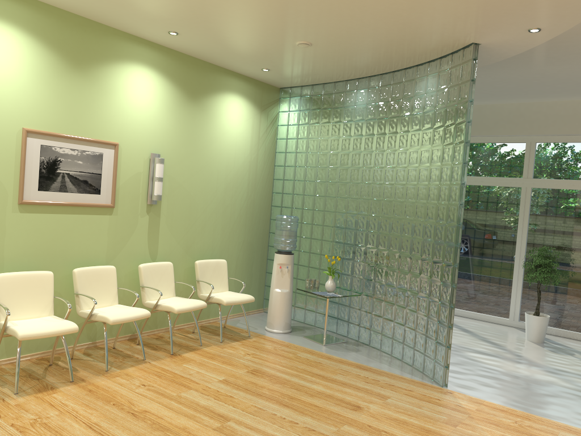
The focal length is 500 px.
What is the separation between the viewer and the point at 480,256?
827 centimetres

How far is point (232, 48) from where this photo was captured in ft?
18.5

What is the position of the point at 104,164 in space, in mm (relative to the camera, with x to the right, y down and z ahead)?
(-1951, -555, 5268)

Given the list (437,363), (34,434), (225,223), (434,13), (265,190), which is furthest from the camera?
(265,190)

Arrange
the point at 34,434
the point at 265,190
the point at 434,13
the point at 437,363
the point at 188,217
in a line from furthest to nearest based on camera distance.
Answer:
the point at 265,190 > the point at 188,217 > the point at 437,363 > the point at 434,13 > the point at 34,434

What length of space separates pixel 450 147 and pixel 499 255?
3.71 metres

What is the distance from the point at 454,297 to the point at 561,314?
3.66 metres

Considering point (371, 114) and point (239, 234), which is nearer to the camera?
point (371, 114)

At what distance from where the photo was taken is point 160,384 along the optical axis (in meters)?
4.46

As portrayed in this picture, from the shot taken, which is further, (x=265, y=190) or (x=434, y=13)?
(x=265, y=190)

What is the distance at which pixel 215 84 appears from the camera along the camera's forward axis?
21.1 ft

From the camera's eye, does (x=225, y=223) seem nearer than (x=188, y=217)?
No

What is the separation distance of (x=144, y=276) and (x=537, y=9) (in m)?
4.49

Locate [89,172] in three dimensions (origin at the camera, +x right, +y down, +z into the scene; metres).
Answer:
(-2.05, -0.47, 5.15)

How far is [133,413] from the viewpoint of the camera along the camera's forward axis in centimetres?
385

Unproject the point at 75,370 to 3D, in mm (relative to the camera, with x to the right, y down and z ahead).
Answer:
(-1974, 1400, 4624)

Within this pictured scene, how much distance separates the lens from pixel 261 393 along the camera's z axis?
442 centimetres

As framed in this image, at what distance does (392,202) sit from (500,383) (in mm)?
2250

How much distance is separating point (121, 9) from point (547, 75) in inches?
196

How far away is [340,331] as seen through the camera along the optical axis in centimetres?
660

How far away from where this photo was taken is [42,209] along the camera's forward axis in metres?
4.80

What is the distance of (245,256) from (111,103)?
2.86 m

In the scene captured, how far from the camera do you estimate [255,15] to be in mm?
4546
